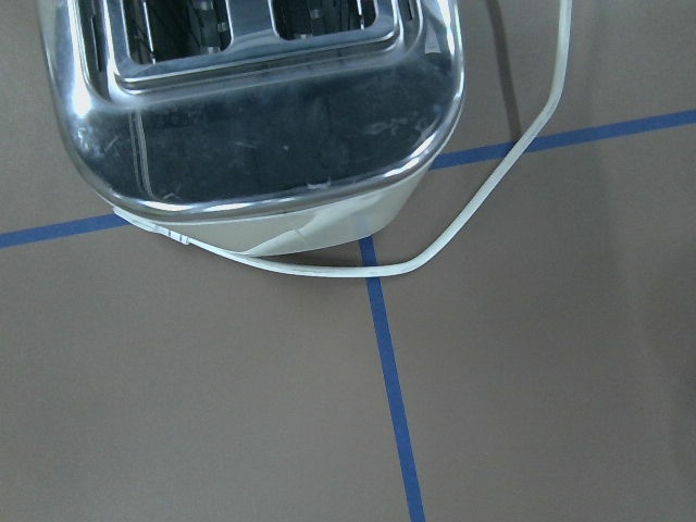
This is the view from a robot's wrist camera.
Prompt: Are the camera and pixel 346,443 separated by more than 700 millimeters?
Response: nope

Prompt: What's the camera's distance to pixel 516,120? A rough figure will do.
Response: approximately 368 millimeters

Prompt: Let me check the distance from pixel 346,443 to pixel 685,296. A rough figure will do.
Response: approximately 263 millimeters

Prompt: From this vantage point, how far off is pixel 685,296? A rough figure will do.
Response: approximately 360 millimeters

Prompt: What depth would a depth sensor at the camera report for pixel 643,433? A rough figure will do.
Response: approximately 353 millimeters

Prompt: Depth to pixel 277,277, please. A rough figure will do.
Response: approximately 361 millimeters

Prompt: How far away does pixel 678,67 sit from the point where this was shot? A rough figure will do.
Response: approximately 371 millimeters

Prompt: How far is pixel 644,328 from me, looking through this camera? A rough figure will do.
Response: approximately 358 millimeters

